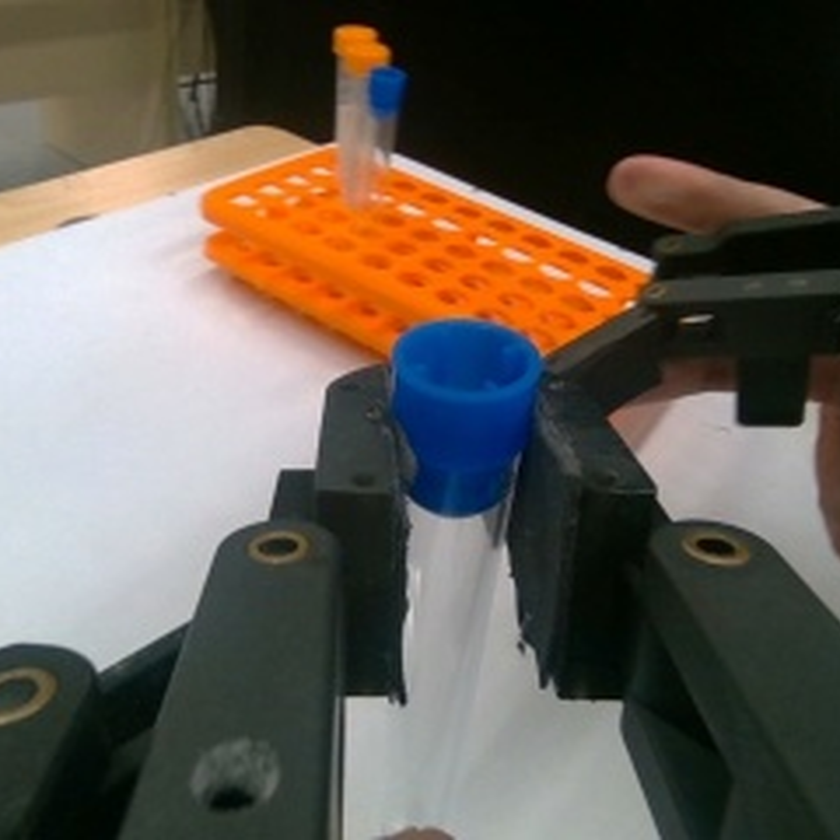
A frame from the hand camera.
grip width for the blue cap at pixel <467, 362> = 0.017 m.
closer to viewer the blue cap at pixel <467, 362> vs the orange rack = The blue cap.
approx. length of the blue cap at pixel <467, 362> = 0.027 m.
